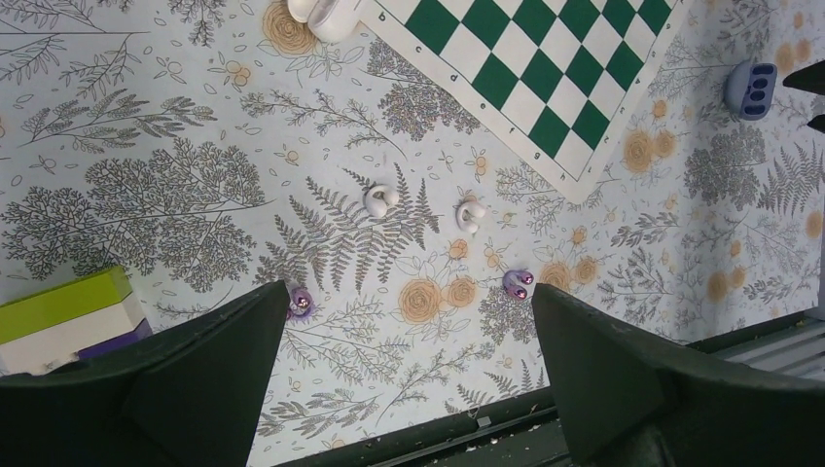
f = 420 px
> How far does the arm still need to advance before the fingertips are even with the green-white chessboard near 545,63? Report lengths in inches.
11.6
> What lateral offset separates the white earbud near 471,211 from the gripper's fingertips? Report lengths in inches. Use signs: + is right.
2.0
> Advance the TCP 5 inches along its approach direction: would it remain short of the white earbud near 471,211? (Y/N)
Y
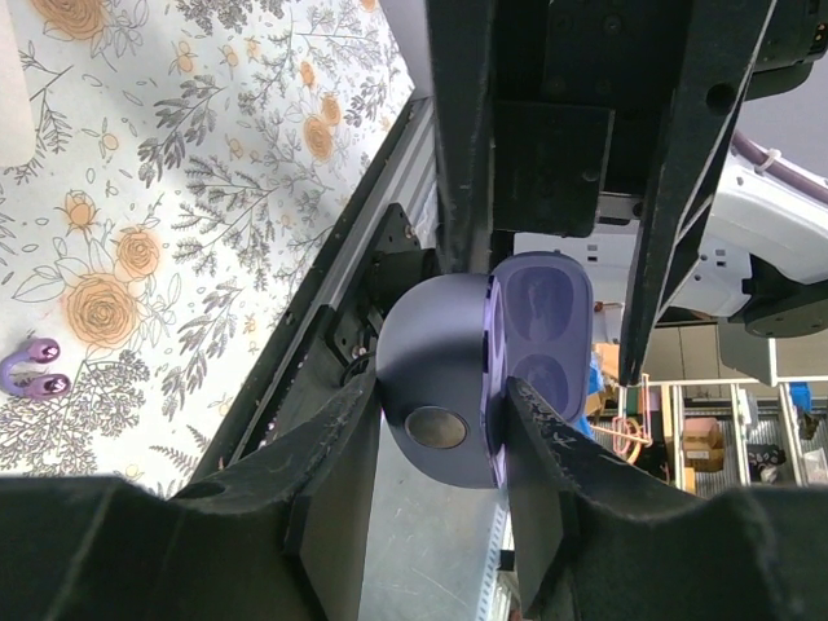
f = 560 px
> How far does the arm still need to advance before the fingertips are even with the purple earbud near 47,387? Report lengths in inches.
2.4
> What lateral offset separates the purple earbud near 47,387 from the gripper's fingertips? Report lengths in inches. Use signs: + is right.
-7.4
